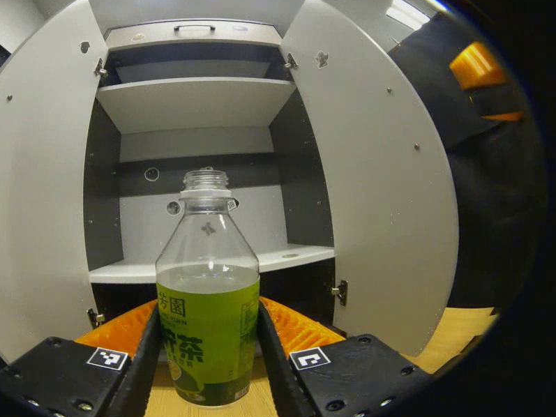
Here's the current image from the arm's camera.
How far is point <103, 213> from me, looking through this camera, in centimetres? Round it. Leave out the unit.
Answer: 36
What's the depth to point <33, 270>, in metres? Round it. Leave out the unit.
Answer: 0.11
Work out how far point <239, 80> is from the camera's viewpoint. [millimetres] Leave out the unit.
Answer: 419
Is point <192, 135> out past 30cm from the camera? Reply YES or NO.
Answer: YES
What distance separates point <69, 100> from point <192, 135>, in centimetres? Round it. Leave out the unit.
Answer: 39
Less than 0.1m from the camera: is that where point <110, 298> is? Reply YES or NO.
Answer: NO
